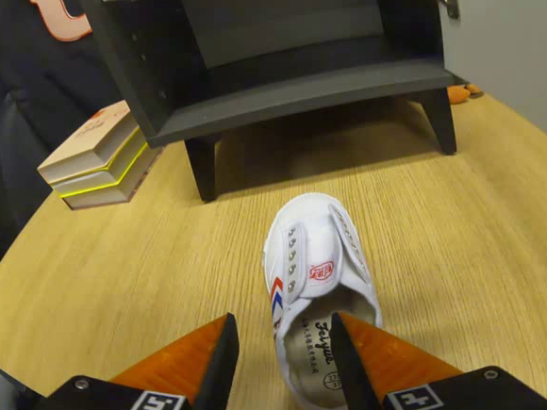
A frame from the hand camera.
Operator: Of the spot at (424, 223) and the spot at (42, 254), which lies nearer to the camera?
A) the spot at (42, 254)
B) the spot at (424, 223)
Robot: B) the spot at (424, 223)
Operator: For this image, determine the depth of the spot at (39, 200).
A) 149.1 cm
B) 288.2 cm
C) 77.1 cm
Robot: C) 77.1 cm
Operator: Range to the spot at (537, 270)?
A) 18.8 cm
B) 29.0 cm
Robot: A) 18.8 cm
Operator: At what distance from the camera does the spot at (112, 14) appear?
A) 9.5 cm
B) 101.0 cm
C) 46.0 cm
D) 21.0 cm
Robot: D) 21.0 cm
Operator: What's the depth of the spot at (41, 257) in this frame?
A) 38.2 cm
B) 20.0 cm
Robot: A) 38.2 cm
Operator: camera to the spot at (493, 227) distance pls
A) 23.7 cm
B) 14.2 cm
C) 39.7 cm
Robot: A) 23.7 cm
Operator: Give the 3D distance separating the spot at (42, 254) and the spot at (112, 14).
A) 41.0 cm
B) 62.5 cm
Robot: A) 41.0 cm
